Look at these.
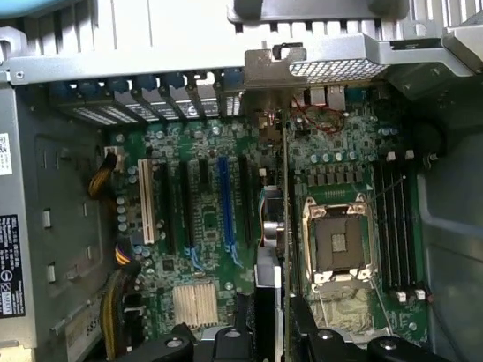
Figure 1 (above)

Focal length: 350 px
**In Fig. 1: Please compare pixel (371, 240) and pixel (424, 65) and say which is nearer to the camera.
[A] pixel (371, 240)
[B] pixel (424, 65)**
B

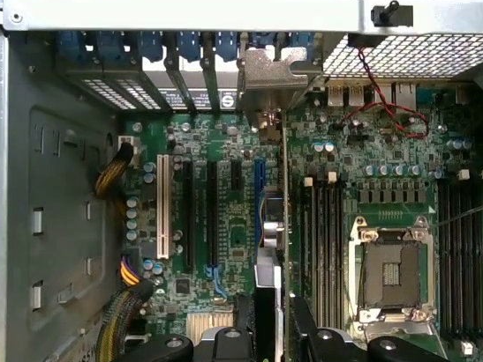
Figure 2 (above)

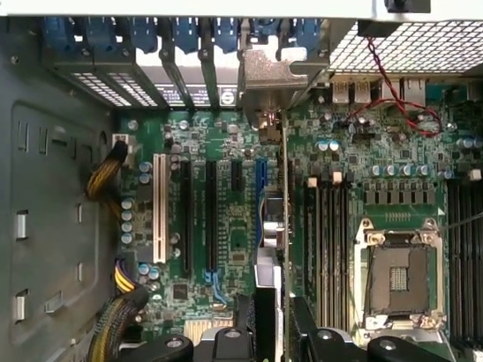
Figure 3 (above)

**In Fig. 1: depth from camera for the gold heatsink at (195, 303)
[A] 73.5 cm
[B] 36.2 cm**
B

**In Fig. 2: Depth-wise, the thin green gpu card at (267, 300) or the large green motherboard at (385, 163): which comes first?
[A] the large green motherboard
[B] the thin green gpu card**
B

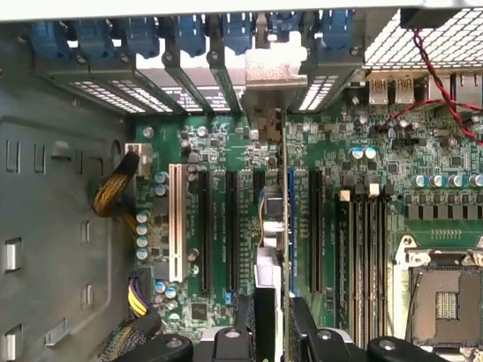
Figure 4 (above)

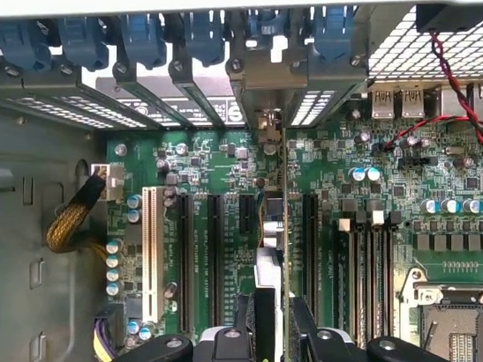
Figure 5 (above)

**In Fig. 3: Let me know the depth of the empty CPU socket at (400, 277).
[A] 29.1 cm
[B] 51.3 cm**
A

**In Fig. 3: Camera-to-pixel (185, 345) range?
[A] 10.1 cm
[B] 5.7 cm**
A

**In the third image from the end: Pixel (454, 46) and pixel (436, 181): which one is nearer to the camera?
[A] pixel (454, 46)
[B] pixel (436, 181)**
A

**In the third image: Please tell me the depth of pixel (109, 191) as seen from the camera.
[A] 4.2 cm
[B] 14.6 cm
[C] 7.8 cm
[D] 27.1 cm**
D

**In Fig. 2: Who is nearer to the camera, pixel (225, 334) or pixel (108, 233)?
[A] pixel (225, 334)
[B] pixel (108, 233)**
A

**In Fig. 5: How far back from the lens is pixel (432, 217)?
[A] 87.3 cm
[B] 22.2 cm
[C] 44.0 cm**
B

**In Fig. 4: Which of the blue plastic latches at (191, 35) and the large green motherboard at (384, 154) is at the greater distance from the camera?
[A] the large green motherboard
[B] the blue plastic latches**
A

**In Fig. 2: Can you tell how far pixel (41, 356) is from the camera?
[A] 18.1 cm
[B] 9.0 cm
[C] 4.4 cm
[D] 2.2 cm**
A

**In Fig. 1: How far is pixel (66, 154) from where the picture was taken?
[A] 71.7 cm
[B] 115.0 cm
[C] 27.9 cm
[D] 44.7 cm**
C

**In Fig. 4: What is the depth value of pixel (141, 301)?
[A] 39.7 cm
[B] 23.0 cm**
B

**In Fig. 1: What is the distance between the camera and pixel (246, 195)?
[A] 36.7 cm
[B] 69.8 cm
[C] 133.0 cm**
A

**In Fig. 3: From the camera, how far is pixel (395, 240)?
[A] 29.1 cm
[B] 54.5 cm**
A

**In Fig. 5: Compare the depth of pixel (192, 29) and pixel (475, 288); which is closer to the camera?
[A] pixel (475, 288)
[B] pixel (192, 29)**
B

